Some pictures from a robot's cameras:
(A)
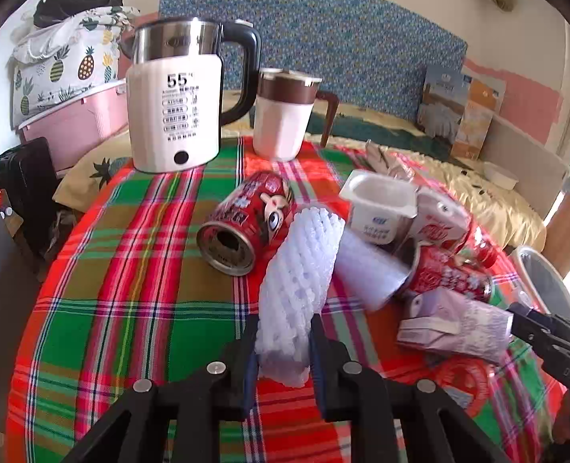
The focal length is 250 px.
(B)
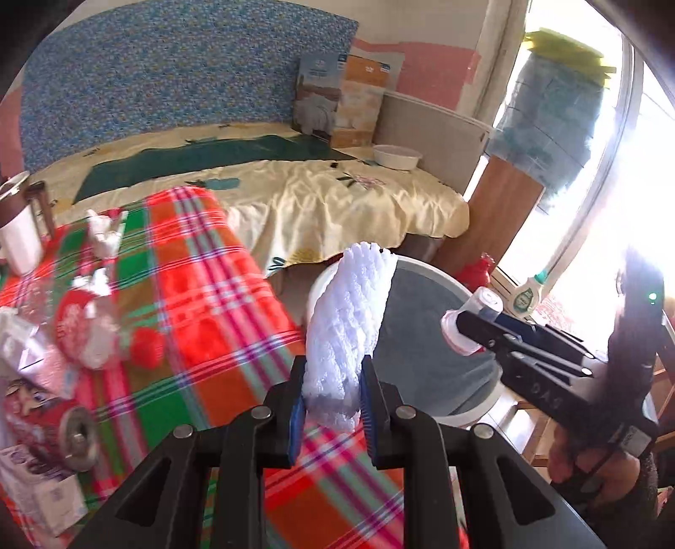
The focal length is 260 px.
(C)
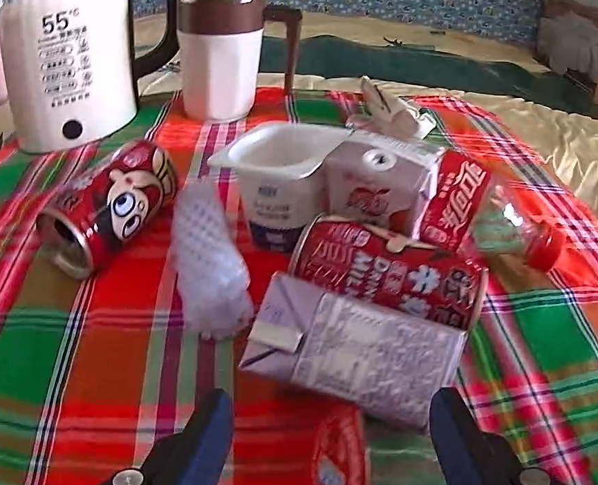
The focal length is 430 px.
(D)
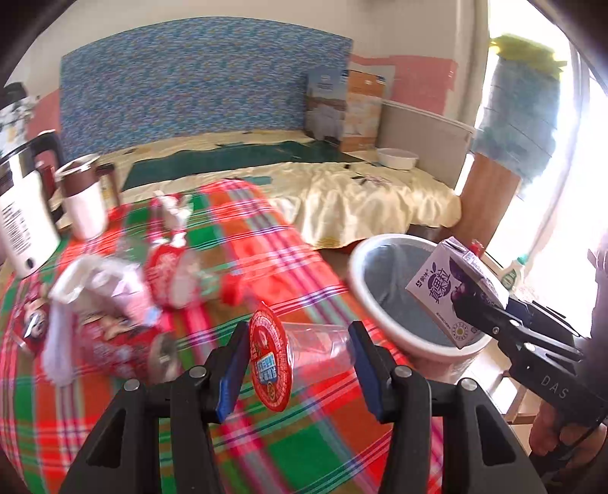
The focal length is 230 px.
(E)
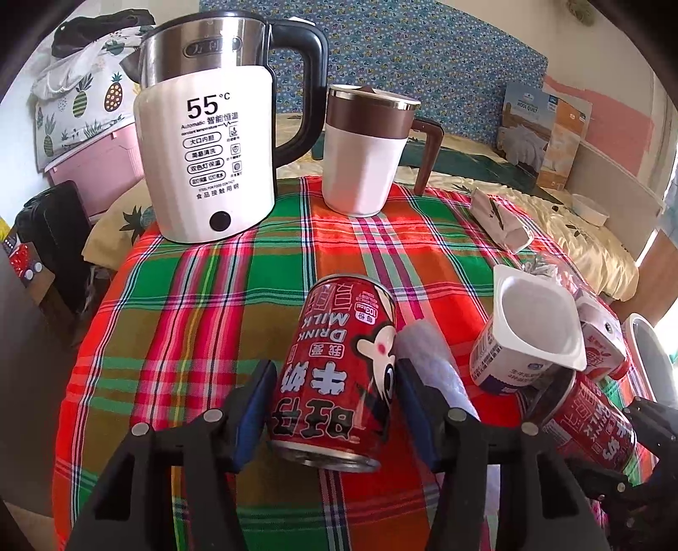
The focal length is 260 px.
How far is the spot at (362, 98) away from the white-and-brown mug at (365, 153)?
My estimate is 54 millimeters.
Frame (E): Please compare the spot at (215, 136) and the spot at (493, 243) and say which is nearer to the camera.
The spot at (215, 136).
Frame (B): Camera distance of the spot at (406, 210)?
Looks like 776 millimeters.
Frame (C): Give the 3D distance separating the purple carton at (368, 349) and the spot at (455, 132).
roughly 369 millimeters
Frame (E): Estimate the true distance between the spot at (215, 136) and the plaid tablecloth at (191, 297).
approx 129 millimeters
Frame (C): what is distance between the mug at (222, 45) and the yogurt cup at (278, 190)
Approximately 215 millimeters.
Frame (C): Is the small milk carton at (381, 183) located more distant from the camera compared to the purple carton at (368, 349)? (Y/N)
Y
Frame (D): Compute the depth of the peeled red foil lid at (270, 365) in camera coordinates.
92 millimeters.
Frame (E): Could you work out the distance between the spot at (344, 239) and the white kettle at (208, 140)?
approx 150 millimeters
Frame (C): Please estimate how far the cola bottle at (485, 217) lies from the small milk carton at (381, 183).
Around 76 millimeters, point to point.
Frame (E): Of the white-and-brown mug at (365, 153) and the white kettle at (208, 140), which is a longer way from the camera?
The white-and-brown mug is deeper.
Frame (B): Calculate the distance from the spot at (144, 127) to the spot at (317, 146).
About 924 millimeters apart.
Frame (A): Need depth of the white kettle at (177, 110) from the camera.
I'd estimate 261 millimeters.
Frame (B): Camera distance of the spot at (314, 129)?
Depth: 1164 millimeters.
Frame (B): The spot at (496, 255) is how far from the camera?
The depth is 973 millimeters.
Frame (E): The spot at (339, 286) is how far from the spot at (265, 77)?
Roughly 207 millimeters.
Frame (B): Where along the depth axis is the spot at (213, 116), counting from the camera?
Its depth is about 1027 millimeters.
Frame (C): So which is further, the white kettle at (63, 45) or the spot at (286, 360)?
It would be the white kettle at (63, 45).
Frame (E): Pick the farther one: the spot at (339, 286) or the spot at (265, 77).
The spot at (265, 77), by depth.
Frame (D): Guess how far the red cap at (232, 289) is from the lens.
I'd estimate 203 millimeters.
